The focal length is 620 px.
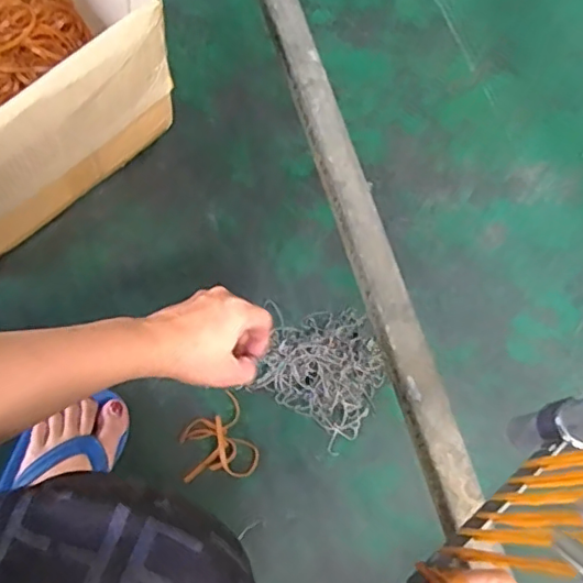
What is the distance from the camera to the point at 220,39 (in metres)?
0.828

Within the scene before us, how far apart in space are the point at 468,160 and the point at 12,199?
540 millimetres

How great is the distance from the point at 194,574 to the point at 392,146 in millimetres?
660

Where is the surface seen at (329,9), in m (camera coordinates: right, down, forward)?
(0.046, -0.383, 0.885)

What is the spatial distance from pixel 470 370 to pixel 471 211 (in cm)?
19.9

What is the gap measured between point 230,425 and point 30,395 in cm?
29.7

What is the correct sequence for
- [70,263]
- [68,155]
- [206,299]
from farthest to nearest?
1. [70,263]
2. [68,155]
3. [206,299]

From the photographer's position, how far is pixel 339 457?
26.03 inches

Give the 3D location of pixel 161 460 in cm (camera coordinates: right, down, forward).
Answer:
(-13.7, 17.7, 63.1)

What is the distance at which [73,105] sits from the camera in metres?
0.578

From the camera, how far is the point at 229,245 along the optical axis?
0.724 m

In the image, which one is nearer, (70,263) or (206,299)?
(206,299)

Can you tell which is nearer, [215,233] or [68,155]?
[68,155]

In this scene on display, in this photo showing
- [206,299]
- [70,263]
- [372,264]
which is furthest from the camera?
[70,263]

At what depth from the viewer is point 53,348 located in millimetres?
403

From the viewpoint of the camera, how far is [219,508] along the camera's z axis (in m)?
0.624

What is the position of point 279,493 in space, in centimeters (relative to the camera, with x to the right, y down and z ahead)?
(-1.4, 20.9, 64.1)

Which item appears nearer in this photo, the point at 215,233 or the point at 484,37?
the point at 215,233

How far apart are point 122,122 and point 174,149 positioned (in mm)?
105

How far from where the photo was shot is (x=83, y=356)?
16.26 inches

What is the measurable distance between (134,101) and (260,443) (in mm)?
384

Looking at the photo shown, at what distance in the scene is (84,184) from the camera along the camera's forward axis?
697 mm

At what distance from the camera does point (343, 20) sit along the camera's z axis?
2.893ft
